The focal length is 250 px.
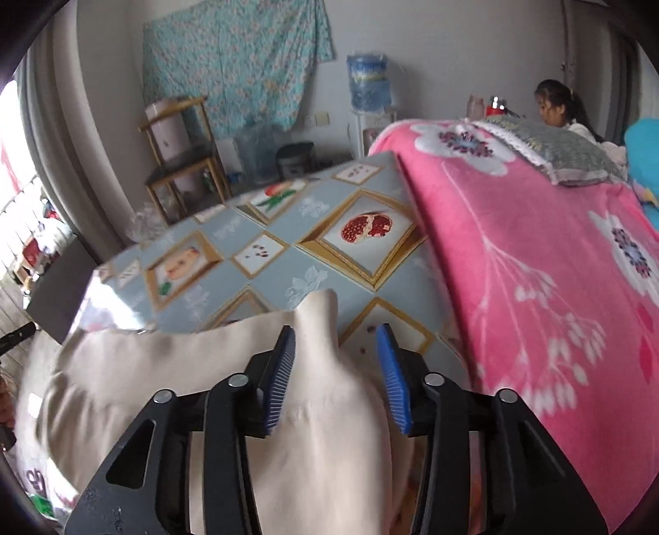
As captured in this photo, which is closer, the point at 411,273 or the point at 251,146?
the point at 411,273

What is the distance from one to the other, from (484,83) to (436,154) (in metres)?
1.58

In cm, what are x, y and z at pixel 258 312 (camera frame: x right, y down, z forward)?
(-7.9, 4.3, 24.5)

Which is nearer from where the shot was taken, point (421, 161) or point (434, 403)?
point (434, 403)

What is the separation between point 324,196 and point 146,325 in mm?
315

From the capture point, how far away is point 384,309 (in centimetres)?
20.3

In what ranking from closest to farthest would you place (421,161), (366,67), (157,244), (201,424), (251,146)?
(201,424), (421,161), (157,244), (366,67), (251,146)

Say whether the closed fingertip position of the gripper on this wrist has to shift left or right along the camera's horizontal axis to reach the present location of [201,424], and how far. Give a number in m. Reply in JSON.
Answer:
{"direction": "left", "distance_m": 0.044}

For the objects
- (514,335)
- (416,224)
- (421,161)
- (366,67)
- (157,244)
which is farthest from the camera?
(366,67)

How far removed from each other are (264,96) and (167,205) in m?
0.89

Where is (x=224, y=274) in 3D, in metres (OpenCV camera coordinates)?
(-0.144, 0.006, 0.302)

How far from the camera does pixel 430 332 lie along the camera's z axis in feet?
0.59

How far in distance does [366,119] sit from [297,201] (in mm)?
1163

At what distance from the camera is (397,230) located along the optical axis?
0.26 metres

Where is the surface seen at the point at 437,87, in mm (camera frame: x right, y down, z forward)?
(641, -1154, 1194)

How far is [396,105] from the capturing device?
4.246 feet

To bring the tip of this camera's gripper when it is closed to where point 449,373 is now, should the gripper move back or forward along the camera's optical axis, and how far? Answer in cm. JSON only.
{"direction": "forward", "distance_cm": 2.6}

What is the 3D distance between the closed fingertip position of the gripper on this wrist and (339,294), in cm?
10.2

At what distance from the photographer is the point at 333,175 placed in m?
0.38

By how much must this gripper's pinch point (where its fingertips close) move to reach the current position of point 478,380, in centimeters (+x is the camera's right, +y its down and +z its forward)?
(11.0, 5.0, 3.1)

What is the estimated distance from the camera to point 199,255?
0.35m

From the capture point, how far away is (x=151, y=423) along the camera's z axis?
0.160 feet

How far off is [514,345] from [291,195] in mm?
359

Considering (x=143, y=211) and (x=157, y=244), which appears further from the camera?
(x=143, y=211)

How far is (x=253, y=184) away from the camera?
4.980ft

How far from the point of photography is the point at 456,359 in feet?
0.53

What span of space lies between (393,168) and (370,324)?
25.9cm
